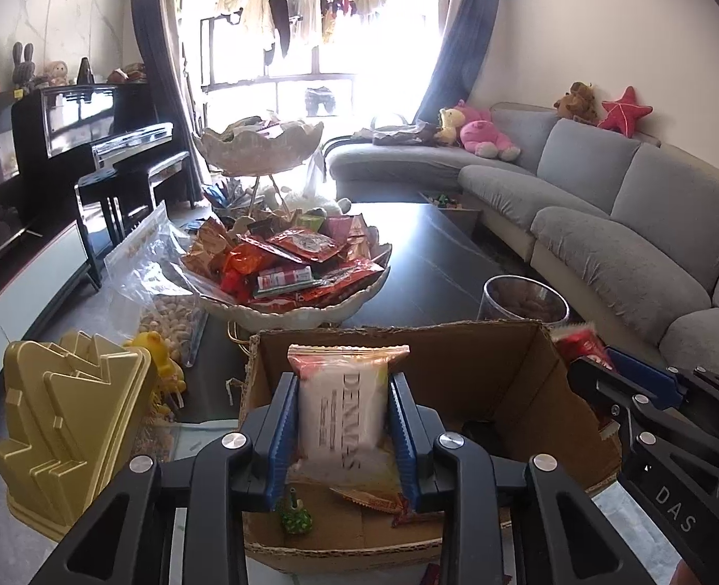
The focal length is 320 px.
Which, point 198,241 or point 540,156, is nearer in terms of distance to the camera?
point 198,241

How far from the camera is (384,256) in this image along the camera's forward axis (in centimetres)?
41.4

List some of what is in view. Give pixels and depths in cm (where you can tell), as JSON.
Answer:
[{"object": "gold tray", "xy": [61, 425]}, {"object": "open cardboard box", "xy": [501, 358], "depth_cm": 25.2}]

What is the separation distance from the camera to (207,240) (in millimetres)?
398

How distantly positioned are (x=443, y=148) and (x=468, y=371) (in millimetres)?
1998

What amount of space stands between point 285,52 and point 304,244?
9.558 ft

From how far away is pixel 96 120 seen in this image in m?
1.231

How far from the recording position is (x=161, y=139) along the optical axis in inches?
65.19

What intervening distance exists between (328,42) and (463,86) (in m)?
1.428

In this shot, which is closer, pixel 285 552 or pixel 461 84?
pixel 285 552

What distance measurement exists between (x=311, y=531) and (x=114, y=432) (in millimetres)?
183

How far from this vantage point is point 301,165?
0.427m

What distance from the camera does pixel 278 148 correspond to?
366 millimetres

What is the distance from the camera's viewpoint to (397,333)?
0.223 metres

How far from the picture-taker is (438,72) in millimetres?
2081

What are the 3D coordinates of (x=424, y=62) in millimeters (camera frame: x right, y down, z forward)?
(758, -2541, 2815)

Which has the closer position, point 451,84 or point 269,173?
point 269,173

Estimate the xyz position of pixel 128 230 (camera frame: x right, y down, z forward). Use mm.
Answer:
(-1523, -424, 1684)
